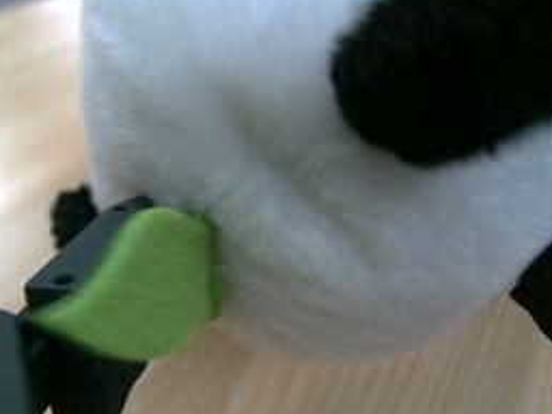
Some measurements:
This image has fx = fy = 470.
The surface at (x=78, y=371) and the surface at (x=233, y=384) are 0.113 meters apart.
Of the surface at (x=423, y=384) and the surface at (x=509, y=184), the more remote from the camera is the surface at (x=423, y=384).
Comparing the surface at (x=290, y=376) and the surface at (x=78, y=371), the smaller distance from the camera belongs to the surface at (x=78, y=371).
